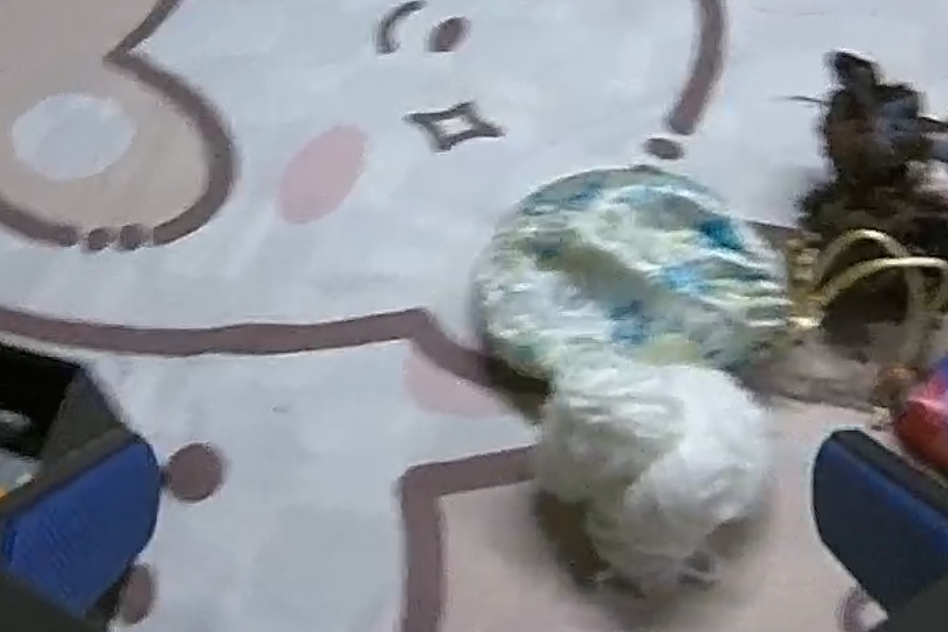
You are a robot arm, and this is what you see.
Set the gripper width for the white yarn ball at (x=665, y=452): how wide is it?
I'd estimate 6 cm.
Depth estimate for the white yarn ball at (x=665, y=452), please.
The camera is 25 cm from the white yarn ball at (x=665, y=452).
